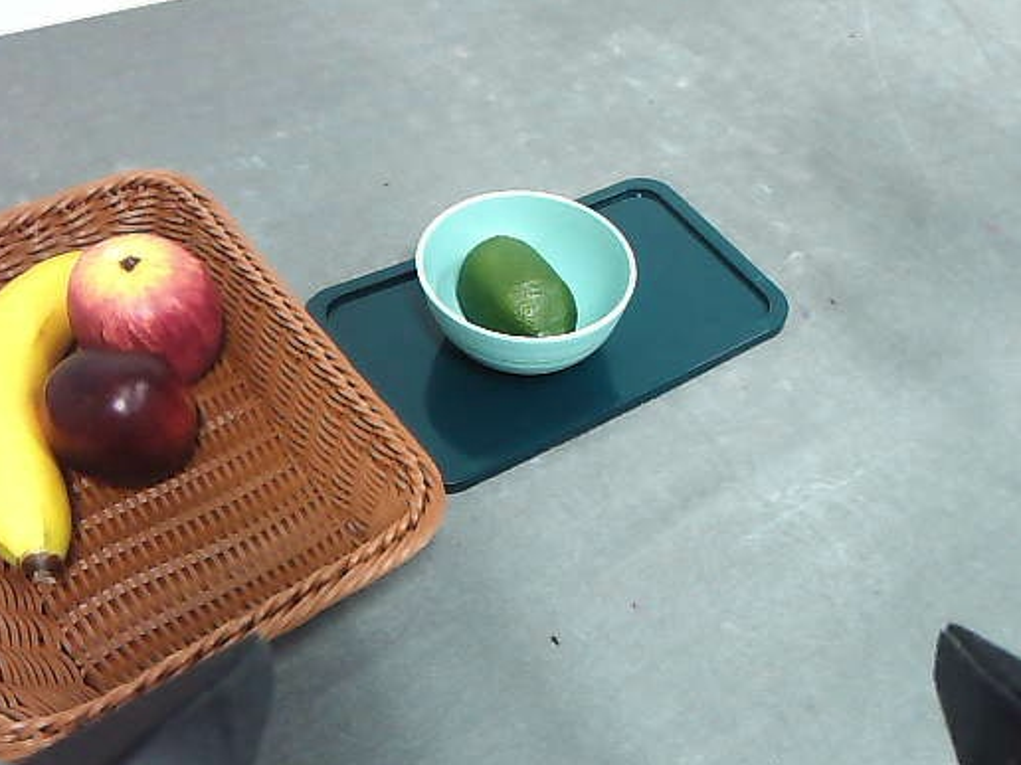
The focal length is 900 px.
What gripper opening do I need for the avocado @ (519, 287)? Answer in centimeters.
Probably around 6.6 cm.
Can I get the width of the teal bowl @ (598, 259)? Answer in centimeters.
Approximately 12.1 cm.
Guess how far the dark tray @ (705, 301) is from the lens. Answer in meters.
The depth is 0.570 m.
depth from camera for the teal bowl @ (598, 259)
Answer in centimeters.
Roughly 52.5 cm.
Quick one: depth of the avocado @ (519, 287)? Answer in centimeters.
It's 49.9 cm away.
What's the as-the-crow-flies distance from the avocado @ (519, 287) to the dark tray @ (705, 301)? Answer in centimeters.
roughly 13.2 cm
